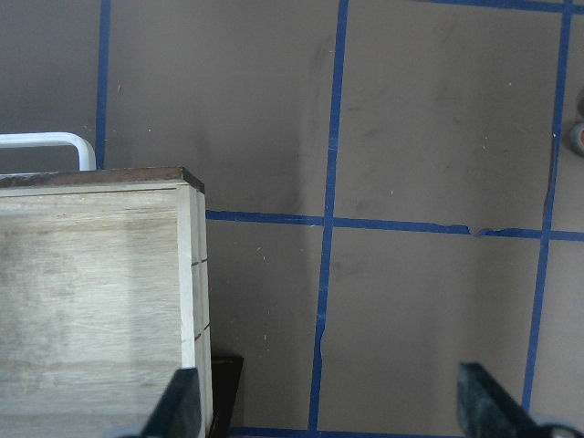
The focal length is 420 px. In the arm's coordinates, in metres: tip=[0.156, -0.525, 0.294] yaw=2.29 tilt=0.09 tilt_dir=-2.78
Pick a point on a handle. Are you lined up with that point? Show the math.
Handle: at (41, 139)
Spot straight below the gripper: (298, 269)
Error right in the picture ~ -0.191 m
Error up in the picture ~ 0.121 m
Picture right, in the arm's axes = (cos(yaw), sin(yaw)) = (cos(2.29), sin(2.29)) = (-0.659, 0.752)
Picture up, in the arm's axes = (-sin(yaw), cos(yaw)) = (-0.752, -0.659)
Move = error right * picture right + error up * picture up = -0.191 * (-0.659, 0.752) + 0.121 * (-0.752, -0.659) = (0.035, -0.223) m
Goal = tip + move = (0.156, -0.525) + (0.035, -0.223) = (0.191, -0.748) m
Distance to move = sqrt(0.035**2 + (-0.223)**2) = 0.226 m
Lined up (within 0.02 m)? 0.226 >= 0.02, so no
